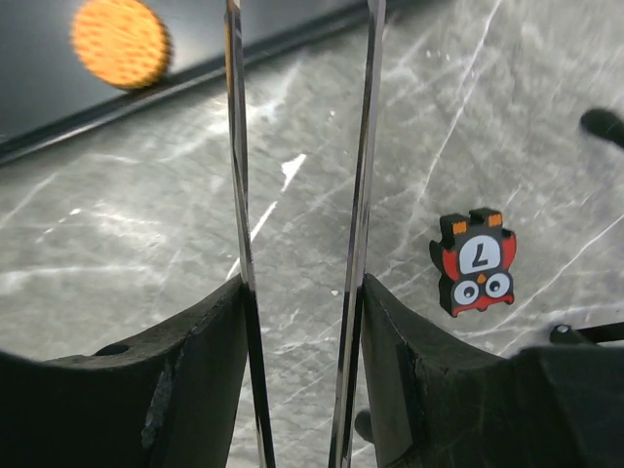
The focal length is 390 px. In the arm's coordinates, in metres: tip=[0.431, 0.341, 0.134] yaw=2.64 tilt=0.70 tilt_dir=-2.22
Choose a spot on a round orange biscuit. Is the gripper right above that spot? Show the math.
Round orange biscuit: pixel (120, 39)
Going straight down, the gripper lands at: (294, 230)
Gap right in the image: about -0.094 m
Gap up in the image: about 0.111 m
Image right, in the arm's axes = (cos(yaw), sin(yaw)) = (cos(2.64), sin(2.64)) = (-0.877, 0.481)
Image up, in the arm's axes = (-sin(yaw), cos(yaw)) = (-0.481, -0.877)
Move = gap right * image right + gap up * image up = -0.094 * (-0.877, 0.481) + 0.111 * (-0.481, -0.877) = (0.029, -0.143) m
Goal = tip + move = (0.431, 0.341) + (0.029, -0.143) = (0.460, 0.198) m
Length of the move = sqrt(0.029^2 + (-0.143)^2) = 0.146 m
Lined up (within 0.02 m)? 0.146 >= 0.02, so no
